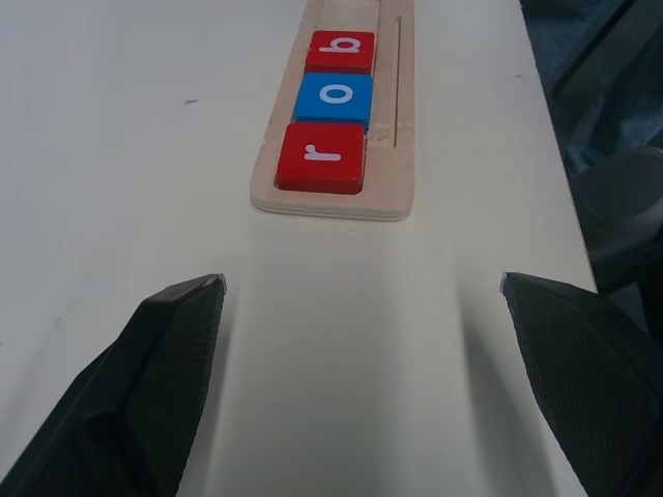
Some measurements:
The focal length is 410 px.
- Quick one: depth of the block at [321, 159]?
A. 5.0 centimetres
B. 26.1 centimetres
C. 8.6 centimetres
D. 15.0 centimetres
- D
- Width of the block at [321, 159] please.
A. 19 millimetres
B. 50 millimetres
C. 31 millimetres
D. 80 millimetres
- C
